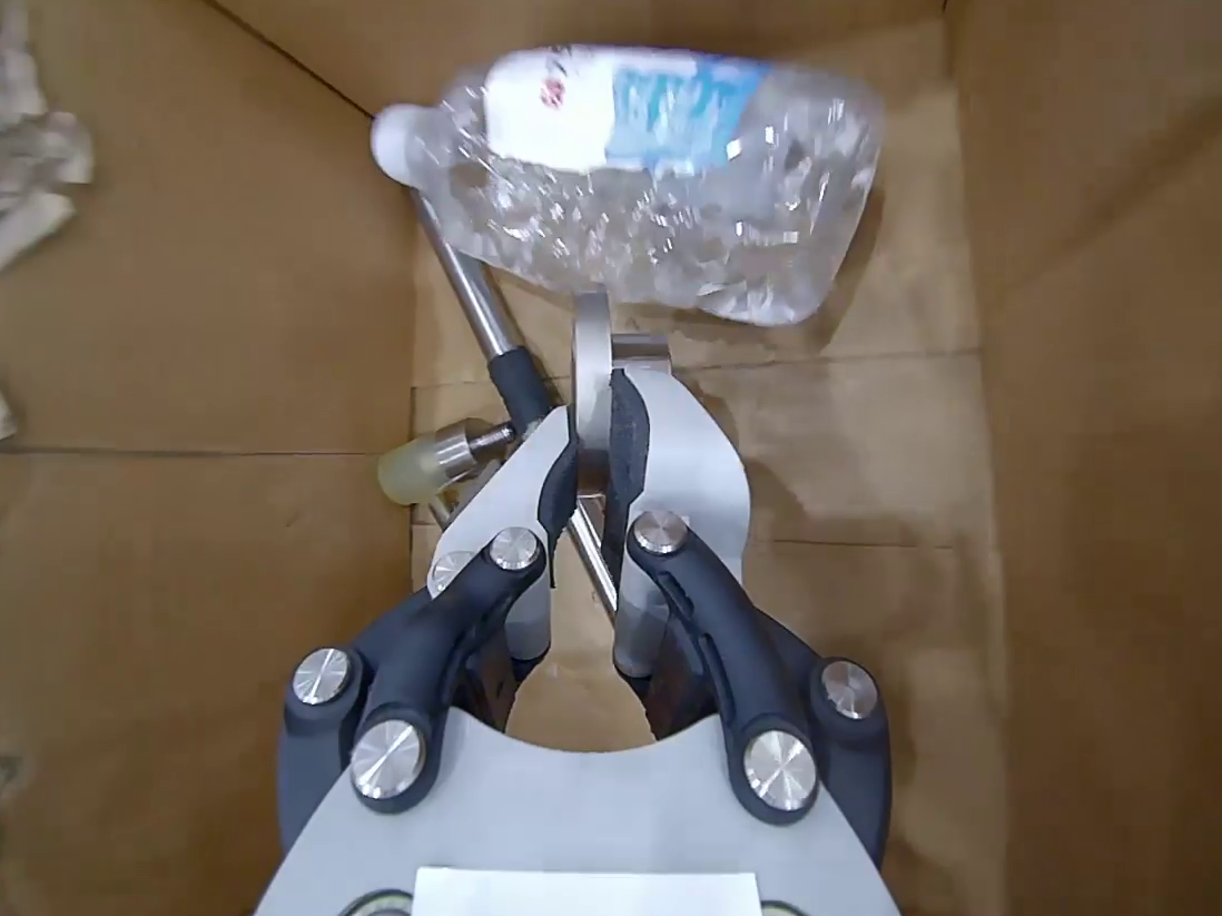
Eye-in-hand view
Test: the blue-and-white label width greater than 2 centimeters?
yep
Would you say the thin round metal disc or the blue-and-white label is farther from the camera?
the blue-and-white label
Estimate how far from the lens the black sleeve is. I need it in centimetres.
around 20.4 centimeters
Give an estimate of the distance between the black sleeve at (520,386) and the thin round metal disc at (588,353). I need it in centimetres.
around 8.7 centimeters
